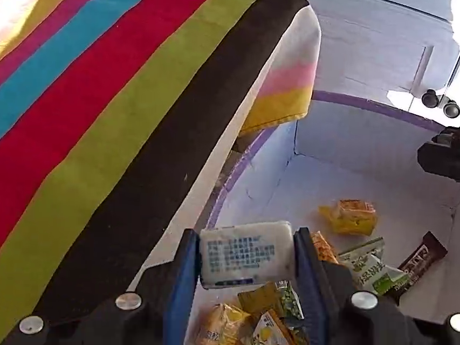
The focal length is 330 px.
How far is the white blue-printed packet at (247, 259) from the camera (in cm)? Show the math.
Real span ≈ 2.1 cm
Opposite edges: (244, 224), (250, 285)
Apparent span = √((250 − 244)² + (285 − 224)²) = 61 px
Distance from the camera = focal length × real span ÷ apparent span = 330 × 2.1 ÷ 61 = 11.4 cm
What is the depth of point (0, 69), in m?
0.238
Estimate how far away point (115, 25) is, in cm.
25.1
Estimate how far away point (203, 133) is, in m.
0.192
